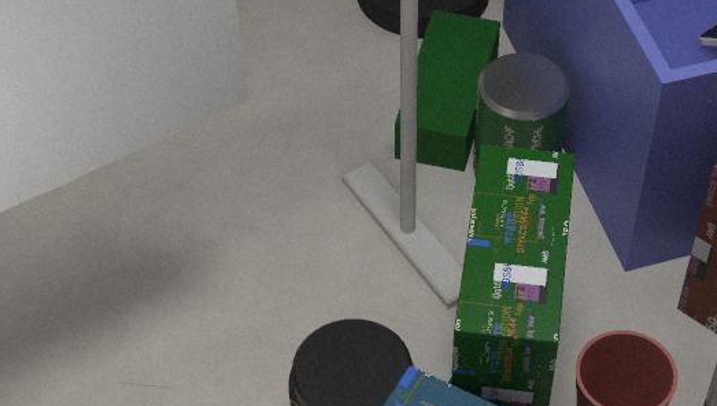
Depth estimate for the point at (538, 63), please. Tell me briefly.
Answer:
3.8 feet or so.
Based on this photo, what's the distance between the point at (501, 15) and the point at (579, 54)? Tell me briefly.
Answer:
Approximately 0.7 feet.
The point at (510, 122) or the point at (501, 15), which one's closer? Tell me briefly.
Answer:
The point at (510, 122) is nearer.
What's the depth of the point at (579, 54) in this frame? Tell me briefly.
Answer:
Its depth is about 3.8 feet.
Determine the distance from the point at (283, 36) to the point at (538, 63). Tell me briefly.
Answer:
I get 0.9 feet.
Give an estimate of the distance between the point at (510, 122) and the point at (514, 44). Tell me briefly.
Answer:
My estimate is 0.7 feet.
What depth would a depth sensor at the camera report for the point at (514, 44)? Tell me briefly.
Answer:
Close to 4.3 feet.
